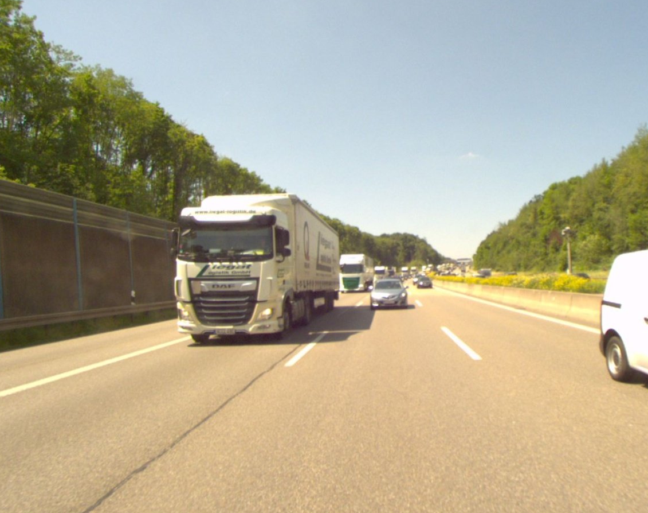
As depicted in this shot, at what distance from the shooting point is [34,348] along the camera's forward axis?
15.2 meters

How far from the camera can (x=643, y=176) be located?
68.5 meters

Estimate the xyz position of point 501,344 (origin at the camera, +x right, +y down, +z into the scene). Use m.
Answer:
(4.15, 2.04, 11.54)

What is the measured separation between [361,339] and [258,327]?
2.79m

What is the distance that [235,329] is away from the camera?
12681mm

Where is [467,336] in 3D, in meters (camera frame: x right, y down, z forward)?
(3.87, 2.13, 13.28)

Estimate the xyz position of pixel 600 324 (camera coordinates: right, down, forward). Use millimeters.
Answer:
(4039, 991, 7084)

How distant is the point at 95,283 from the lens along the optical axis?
21.7m

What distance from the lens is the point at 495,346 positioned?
11374 mm

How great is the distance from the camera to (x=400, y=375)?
27.9ft

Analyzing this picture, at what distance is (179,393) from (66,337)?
36.4ft

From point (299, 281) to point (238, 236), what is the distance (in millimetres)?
3230

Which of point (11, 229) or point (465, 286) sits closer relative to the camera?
point (11, 229)

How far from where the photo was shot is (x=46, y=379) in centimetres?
1003

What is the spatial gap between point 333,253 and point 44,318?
12045mm

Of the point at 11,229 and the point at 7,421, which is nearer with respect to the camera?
the point at 7,421

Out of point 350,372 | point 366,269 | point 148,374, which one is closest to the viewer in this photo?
point 350,372

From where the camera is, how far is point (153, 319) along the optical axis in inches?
916

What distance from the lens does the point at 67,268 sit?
66.0 ft

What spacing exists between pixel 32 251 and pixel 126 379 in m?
10.8

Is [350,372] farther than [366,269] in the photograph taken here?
No

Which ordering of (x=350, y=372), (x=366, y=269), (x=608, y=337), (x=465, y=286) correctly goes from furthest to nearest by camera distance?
(x=366, y=269), (x=465, y=286), (x=350, y=372), (x=608, y=337)

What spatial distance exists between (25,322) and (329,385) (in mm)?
11170
